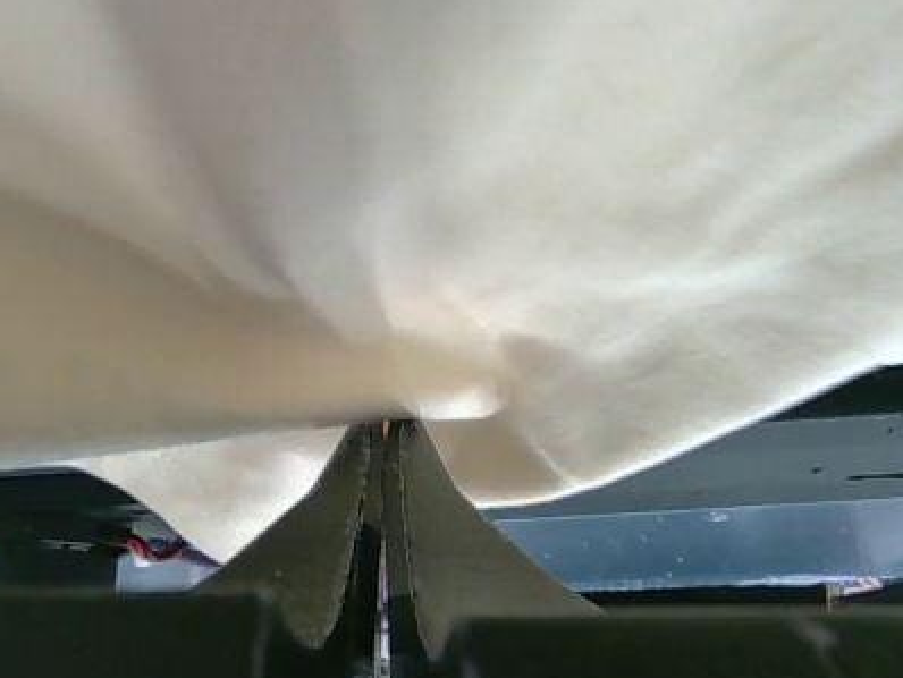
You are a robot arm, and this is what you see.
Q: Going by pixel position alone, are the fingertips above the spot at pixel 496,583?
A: yes
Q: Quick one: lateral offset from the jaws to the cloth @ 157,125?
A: 26 millimeters to the left
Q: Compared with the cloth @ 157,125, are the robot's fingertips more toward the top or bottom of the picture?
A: bottom
